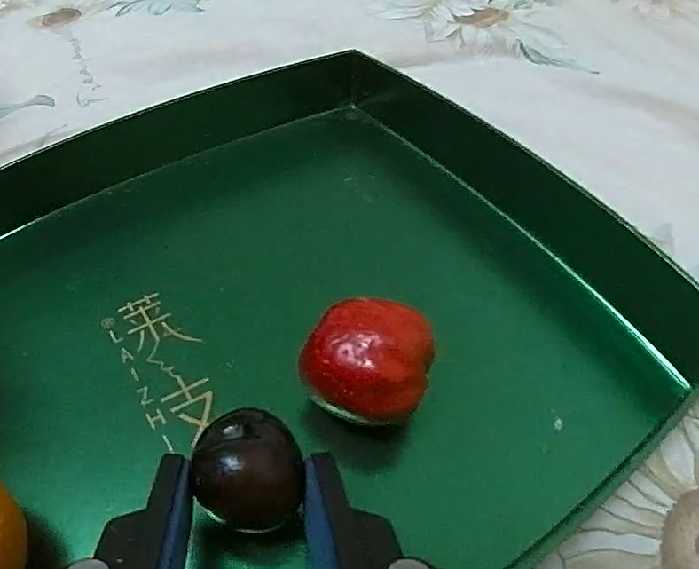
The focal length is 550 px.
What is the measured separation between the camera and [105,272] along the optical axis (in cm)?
19.1

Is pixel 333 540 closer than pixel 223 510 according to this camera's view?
Yes

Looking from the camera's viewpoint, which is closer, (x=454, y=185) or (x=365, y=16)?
(x=454, y=185)

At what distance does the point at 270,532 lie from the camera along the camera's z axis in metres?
0.128

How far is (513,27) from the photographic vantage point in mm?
340

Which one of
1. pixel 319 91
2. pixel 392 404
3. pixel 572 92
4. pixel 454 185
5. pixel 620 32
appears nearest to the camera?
pixel 392 404

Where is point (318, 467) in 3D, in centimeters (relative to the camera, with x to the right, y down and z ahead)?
(-0.6, 3.8, 11.1)

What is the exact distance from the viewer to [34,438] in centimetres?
14.1

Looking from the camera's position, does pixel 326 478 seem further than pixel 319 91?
No

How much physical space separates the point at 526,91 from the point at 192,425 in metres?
0.252

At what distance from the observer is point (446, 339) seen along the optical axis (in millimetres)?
178

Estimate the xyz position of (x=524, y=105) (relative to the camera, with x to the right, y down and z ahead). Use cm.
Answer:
(9.8, -9.7, 27.8)

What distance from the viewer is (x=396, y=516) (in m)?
0.135

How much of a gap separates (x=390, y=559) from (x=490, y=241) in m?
0.151

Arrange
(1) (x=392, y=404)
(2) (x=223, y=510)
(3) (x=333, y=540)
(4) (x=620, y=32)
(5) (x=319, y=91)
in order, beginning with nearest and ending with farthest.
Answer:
(3) (x=333, y=540) < (2) (x=223, y=510) < (1) (x=392, y=404) < (5) (x=319, y=91) < (4) (x=620, y=32)

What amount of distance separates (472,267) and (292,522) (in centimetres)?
11.5

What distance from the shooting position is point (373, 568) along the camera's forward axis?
8.1 cm

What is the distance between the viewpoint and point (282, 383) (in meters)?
0.162

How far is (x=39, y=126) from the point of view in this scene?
25.3 cm

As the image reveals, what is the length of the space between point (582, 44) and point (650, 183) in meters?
0.155

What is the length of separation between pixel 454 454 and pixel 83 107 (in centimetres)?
25.4

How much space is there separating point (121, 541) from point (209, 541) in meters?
0.050

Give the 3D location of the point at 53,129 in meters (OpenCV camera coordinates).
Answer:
(-0.152, -0.086, 0.250)
